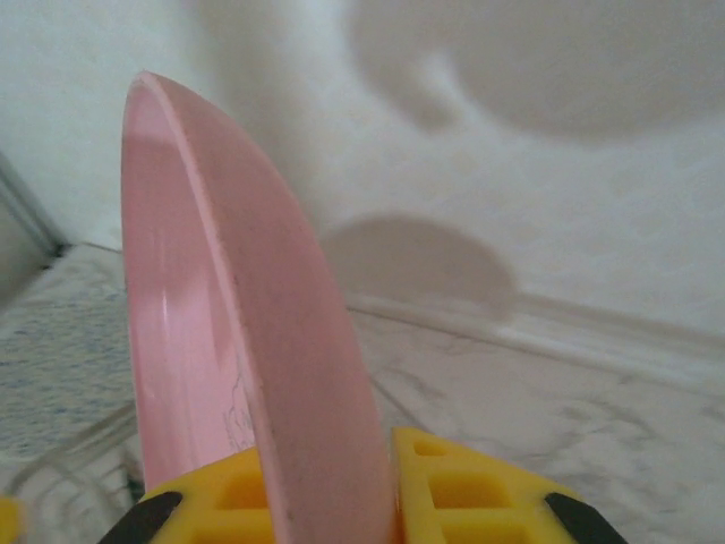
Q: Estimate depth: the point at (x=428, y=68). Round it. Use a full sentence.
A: The camera is separated from the point at (x=428, y=68) by 34 centimeters.
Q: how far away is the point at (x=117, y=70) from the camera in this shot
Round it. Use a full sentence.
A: The camera's distance to the point at (x=117, y=70) comes out to 45 centimeters.
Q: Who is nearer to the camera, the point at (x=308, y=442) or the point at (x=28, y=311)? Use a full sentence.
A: Of the point at (x=308, y=442) and the point at (x=28, y=311), the one in front from the camera's view is the point at (x=308, y=442).
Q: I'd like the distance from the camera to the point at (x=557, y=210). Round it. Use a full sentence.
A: In this image, the depth of the point at (x=557, y=210) is roughly 39 centimeters.
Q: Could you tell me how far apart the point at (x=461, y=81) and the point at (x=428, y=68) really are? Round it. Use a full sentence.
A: As the crow flies, the point at (x=461, y=81) to the point at (x=428, y=68) is 3 centimeters.
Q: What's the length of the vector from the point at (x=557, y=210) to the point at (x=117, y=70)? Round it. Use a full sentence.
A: Measured point to point, the point at (x=557, y=210) and the point at (x=117, y=70) are 45 centimeters apart.
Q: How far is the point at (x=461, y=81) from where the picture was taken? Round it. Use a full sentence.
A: From the lens, the point at (x=461, y=81) is about 34 centimeters away.
